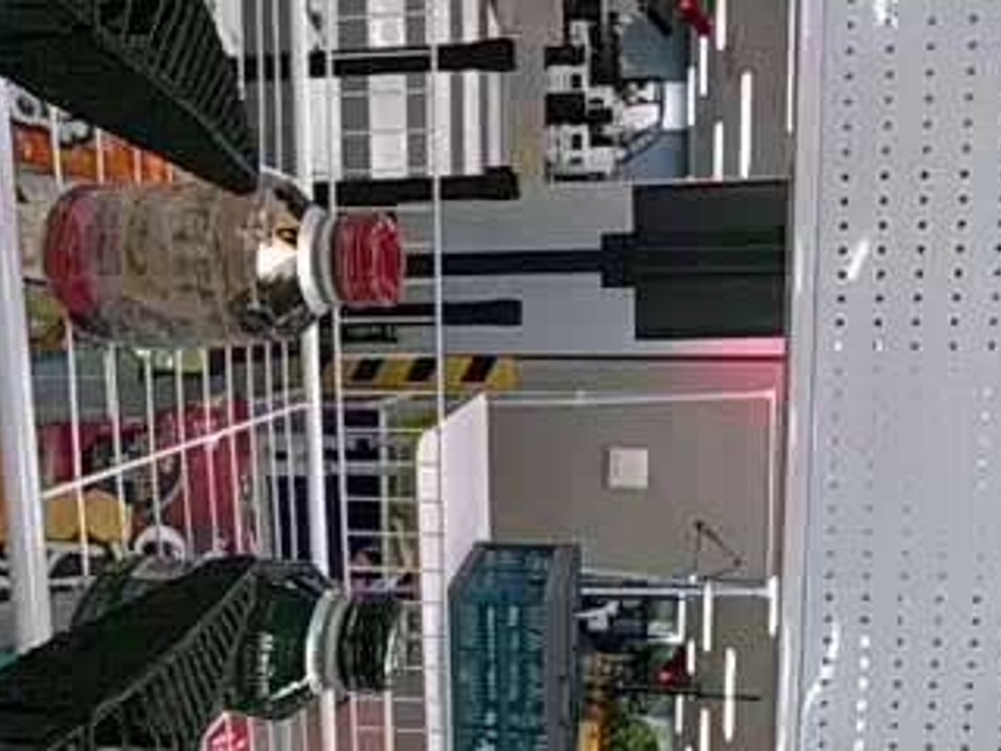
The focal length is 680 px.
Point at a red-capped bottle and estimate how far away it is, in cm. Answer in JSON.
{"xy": [195, 264], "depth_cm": 24.7}
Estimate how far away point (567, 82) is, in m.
8.513
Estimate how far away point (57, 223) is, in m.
0.255
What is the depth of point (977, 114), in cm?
43.1
